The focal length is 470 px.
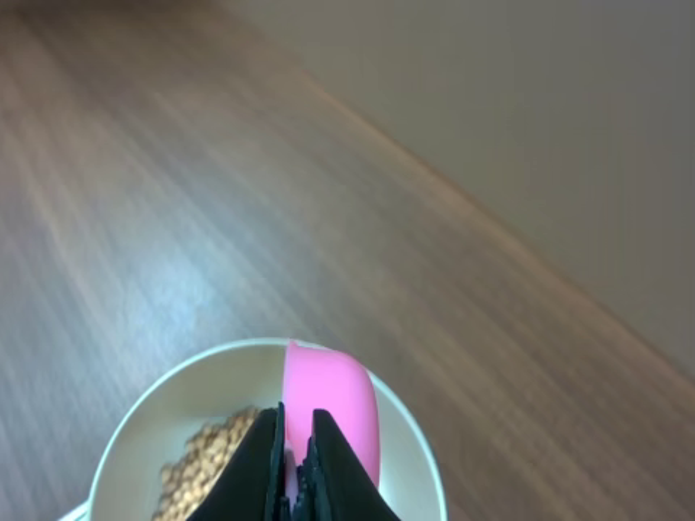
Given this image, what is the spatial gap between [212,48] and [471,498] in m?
0.62

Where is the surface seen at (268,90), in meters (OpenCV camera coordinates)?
(-0.102, -0.218, 0.593)

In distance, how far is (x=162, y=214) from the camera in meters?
0.44

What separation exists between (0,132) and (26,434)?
36.2 cm

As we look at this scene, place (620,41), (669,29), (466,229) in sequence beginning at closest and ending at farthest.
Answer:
1. (669,29)
2. (620,41)
3. (466,229)

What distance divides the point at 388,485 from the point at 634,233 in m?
0.28

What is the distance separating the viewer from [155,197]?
45.7 cm

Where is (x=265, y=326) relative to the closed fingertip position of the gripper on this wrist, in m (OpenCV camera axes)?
(-0.058, 0.020, 0.293)

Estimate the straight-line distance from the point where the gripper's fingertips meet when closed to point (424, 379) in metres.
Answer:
0.30

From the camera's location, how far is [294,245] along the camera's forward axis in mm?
444

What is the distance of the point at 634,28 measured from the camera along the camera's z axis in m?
0.33

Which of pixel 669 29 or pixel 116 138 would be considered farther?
pixel 116 138

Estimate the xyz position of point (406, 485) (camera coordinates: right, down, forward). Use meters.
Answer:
(0.030, 0.119, 0.252)

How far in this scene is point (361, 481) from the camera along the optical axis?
2.55 inches

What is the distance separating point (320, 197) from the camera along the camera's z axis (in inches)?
19.14

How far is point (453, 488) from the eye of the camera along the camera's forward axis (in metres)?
0.33

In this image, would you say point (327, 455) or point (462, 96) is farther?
point (462, 96)

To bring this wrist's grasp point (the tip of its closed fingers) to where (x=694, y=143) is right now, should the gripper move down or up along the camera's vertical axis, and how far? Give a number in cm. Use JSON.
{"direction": "up", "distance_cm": 11.2}

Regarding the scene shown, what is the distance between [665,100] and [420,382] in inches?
10.20

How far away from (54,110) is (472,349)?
1.735ft

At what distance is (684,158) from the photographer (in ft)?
1.13

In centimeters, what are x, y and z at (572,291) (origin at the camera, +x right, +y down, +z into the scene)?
(20.4, 2.8, 45.3)

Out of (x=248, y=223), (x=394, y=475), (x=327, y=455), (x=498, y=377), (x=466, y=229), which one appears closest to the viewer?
(x=327, y=455)

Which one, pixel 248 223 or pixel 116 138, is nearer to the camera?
pixel 248 223

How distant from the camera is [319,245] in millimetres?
448

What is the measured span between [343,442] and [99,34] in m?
0.75

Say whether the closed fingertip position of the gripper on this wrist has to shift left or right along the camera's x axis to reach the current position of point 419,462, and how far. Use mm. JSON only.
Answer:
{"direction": "right", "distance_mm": 46}
